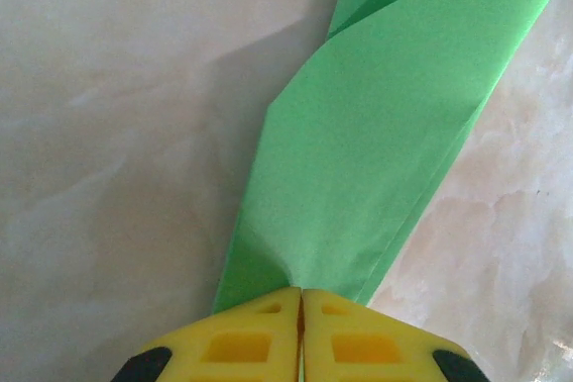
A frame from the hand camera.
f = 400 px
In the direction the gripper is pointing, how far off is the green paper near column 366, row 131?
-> 1.6cm
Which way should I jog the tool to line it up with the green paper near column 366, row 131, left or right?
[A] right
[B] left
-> [A]
